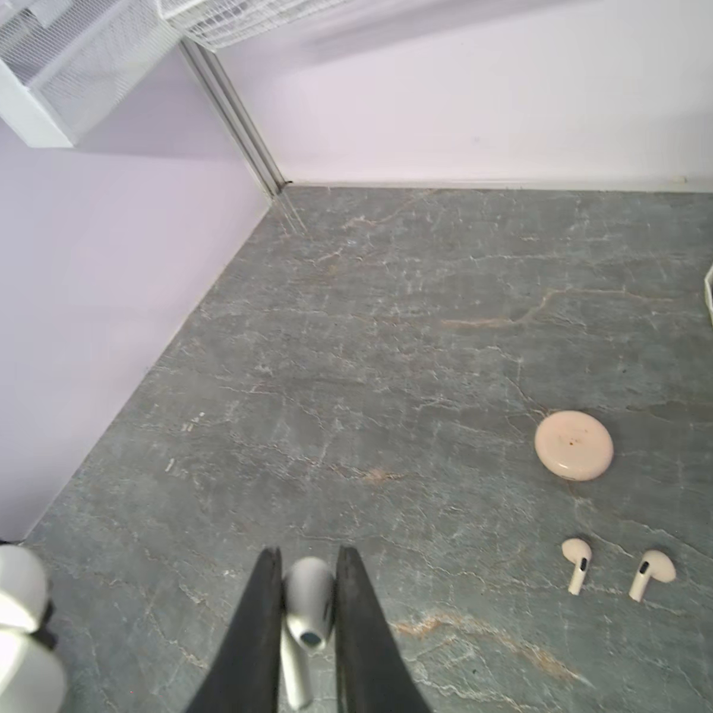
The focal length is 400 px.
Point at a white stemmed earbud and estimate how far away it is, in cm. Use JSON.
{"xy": [658, 568], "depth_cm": 24.9}
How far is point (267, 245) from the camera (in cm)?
67.2
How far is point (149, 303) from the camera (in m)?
0.66
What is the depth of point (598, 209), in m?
0.42
